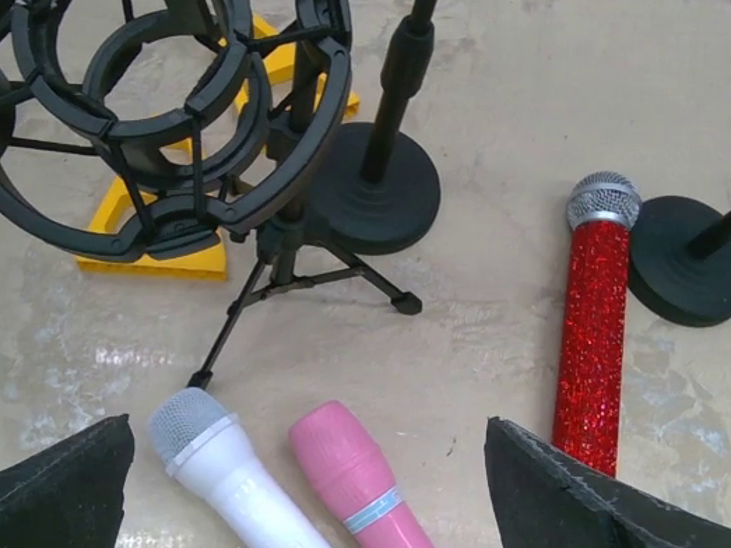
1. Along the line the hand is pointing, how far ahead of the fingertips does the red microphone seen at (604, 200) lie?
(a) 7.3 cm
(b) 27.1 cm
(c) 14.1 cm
(b) 27.1 cm
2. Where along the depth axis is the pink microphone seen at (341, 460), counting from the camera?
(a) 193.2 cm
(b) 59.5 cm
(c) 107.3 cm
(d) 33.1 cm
(d) 33.1 cm
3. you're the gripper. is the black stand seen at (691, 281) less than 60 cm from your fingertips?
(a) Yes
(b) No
(a) Yes
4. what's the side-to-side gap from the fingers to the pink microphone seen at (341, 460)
Right by 0.9 cm.
